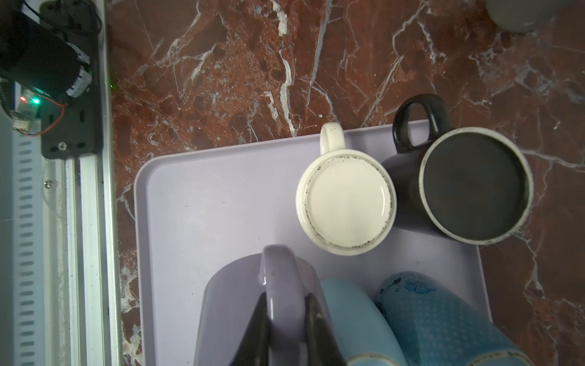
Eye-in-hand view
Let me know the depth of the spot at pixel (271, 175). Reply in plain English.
The spot at pixel (271, 175) is at a depth of 250 mm.
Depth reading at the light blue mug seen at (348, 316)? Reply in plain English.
As far as I can tell, the light blue mug seen at (348, 316) is 170 mm from the camera.
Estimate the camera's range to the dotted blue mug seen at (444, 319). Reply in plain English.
Seen from the camera, the dotted blue mug seen at (444, 319) lies at a depth of 159 mm.
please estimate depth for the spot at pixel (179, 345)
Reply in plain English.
From where the picture was taken, the spot at pixel (179, 345) is about 239 mm away.
